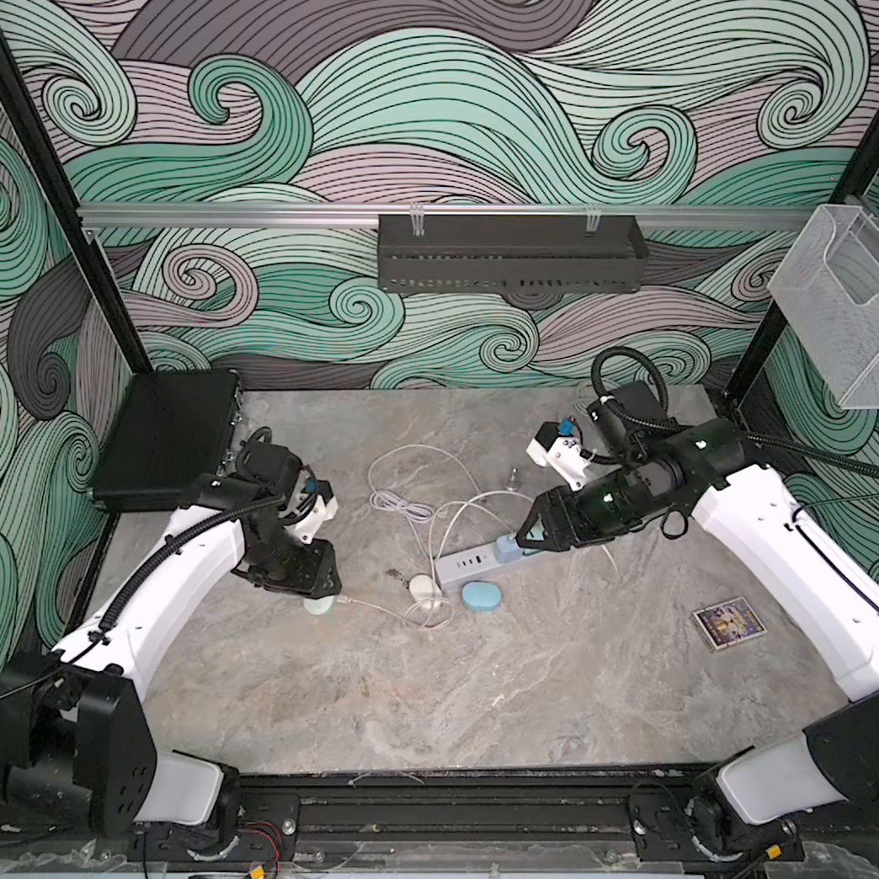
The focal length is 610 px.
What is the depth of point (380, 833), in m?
0.76
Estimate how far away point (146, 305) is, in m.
1.12
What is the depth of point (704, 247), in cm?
103.2
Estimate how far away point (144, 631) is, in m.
0.46
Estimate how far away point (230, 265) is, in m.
1.06
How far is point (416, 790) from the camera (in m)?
0.81
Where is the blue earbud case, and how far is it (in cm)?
(479, 596), 93.6 cm
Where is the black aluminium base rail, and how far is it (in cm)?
(653, 818), 74.6 cm
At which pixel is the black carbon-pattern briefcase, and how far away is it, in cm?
(169, 438), 109.0 cm
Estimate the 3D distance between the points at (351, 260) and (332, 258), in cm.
3.2
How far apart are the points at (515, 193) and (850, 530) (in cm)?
74.6
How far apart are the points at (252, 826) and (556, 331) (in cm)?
92.9
